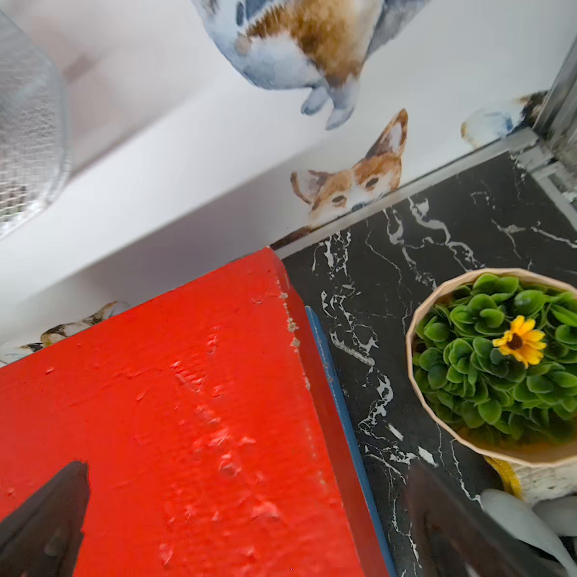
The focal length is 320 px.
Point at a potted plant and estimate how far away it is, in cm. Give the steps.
Position in the image: (517, 353)
Endpoints: (492, 456), (549, 278)
Size in the image = sqrt((549 - 492)^2 + (456 - 278)^2) = 187 px
Actual size: about 13.8 cm
Depth = focal length * actual size / size in the image = 320 * 13.8 / 187 = 23.6 cm
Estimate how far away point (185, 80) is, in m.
0.278
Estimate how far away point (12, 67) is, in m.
0.193
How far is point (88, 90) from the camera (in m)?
0.266
